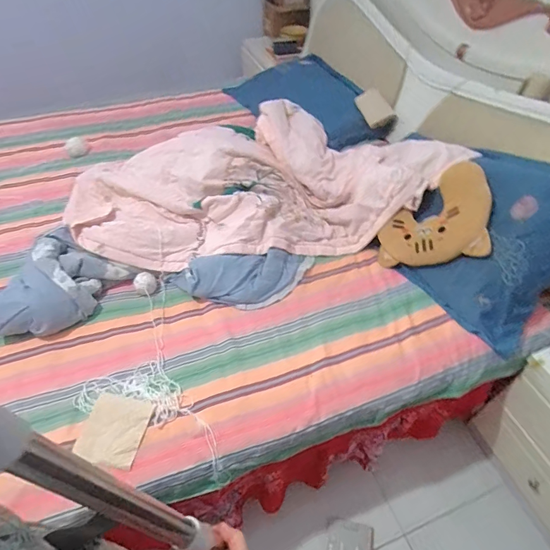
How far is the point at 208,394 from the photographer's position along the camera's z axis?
859 millimetres

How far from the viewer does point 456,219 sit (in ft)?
3.239

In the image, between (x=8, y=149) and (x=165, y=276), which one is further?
(x=8, y=149)

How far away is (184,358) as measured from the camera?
923 mm

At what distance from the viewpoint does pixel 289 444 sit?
2.774 feet

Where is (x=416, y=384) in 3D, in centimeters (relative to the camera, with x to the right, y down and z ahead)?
(33.5, 25.9, 90.6)

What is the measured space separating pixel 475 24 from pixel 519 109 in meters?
0.358

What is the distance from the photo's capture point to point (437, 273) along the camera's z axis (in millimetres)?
1014

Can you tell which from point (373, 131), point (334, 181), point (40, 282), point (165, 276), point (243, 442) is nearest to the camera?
point (243, 442)

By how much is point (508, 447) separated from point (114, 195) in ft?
4.595

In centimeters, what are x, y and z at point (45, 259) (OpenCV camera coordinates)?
(-59.3, -4.0, 99.1)

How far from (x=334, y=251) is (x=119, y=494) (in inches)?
36.82

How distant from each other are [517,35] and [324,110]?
695mm

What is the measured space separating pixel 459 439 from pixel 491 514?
0.216 meters

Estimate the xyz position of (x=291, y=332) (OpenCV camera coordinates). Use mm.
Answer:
(41, 146, 965)

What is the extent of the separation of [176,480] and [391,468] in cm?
84.6

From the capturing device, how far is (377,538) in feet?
3.687

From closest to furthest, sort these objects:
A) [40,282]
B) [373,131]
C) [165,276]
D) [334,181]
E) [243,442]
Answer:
[243,442] → [40,282] → [165,276] → [334,181] → [373,131]

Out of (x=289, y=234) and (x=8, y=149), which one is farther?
(x=8, y=149)

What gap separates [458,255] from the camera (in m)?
0.982

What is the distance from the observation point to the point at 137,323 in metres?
0.995

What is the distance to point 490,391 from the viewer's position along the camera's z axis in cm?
104.9

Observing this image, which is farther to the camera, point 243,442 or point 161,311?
point 161,311
